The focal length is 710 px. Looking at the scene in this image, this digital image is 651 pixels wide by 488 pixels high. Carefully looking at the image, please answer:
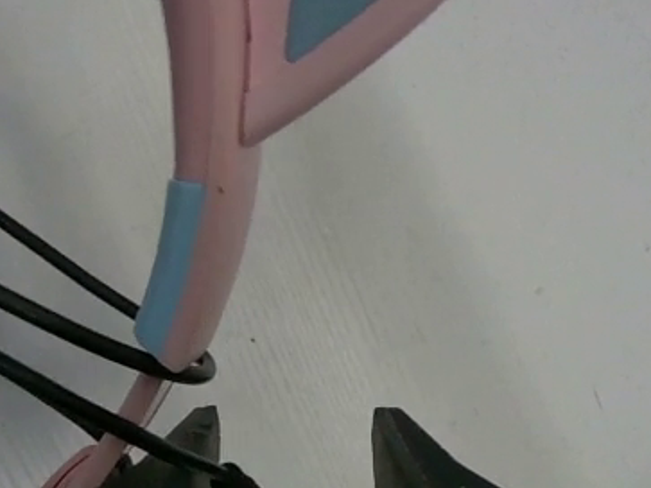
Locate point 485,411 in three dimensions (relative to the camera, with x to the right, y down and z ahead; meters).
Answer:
(0.077, 0.081, 0.337)

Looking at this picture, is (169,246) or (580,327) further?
(580,327)

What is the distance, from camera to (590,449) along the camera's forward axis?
1.132 feet

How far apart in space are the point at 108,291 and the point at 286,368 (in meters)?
0.087

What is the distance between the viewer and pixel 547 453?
34.0 cm

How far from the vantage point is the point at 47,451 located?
0.295 m

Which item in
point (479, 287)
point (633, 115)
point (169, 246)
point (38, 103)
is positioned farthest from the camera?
point (633, 115)

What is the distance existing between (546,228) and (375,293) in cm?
9.4

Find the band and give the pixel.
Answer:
(205, 90)

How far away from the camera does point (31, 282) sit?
30.3cm

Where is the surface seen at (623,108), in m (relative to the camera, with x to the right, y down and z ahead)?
(0.152, -0.069, 0.373)

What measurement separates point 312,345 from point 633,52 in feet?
0.742

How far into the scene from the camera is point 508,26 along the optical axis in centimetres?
36.5

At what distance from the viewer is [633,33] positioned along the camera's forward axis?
0.379 metres

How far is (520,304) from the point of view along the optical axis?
348 mm

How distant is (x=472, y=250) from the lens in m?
0.346

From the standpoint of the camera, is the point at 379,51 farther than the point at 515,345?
No

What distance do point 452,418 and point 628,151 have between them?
16.5 cm
